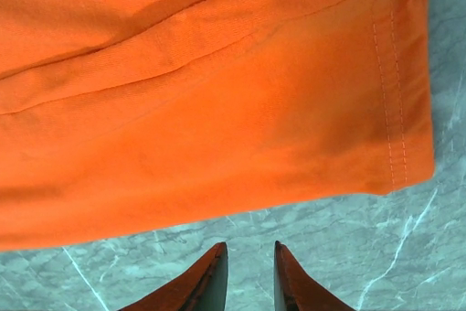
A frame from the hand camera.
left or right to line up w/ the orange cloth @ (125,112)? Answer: The orange cloth @ (125,112)? left.
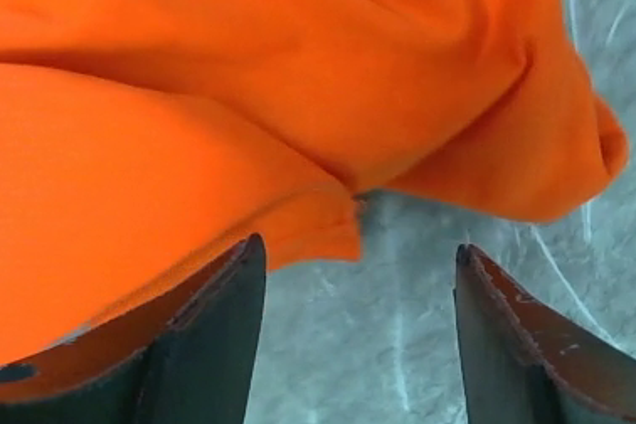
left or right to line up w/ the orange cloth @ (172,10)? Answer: The orange cloth @ (172,10)? left.
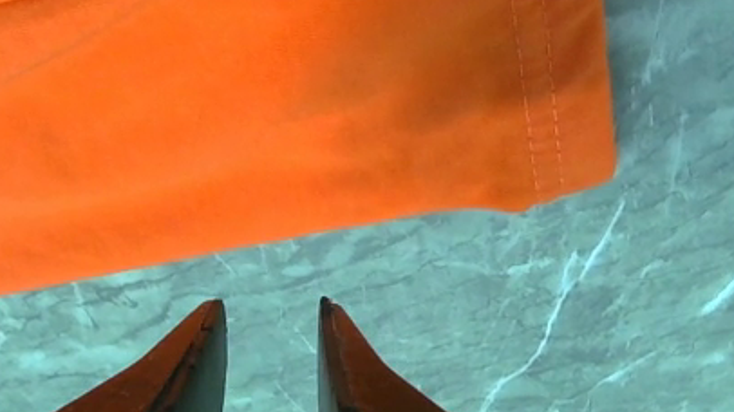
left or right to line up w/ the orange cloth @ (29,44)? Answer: The orange cloth @ (29,44)? left.
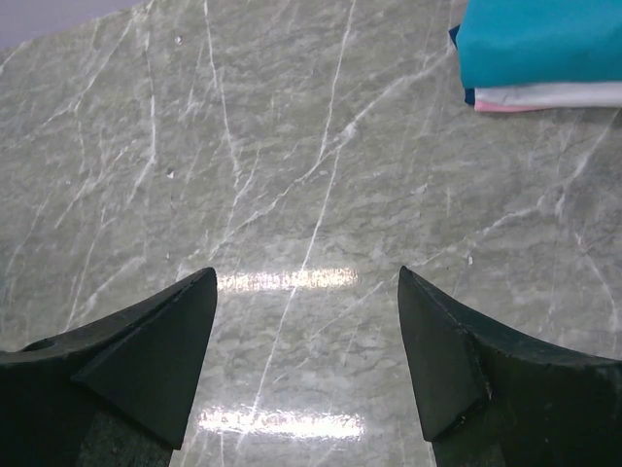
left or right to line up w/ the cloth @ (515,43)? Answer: The cloth @ (515,43)? right.
